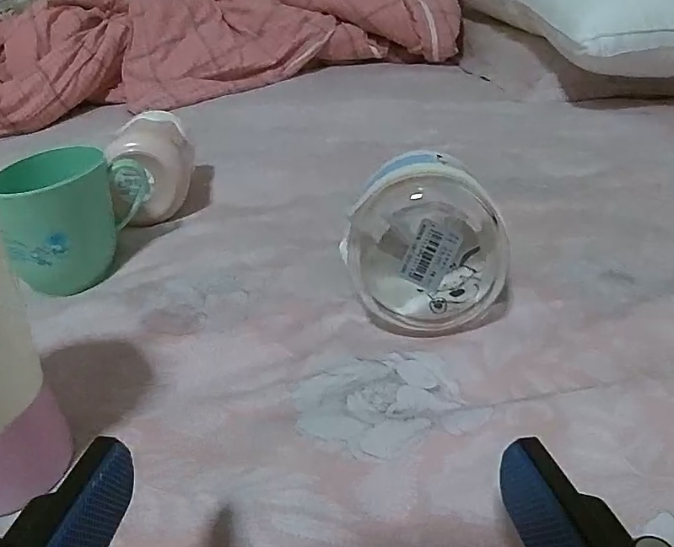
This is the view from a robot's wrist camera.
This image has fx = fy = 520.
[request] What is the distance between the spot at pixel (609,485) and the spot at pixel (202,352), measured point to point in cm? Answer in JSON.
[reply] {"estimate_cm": 19.7}
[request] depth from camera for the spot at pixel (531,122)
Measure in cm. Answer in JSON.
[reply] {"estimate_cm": 61.5}
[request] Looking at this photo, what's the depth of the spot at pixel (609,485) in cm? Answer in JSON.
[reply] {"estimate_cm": 15.7}
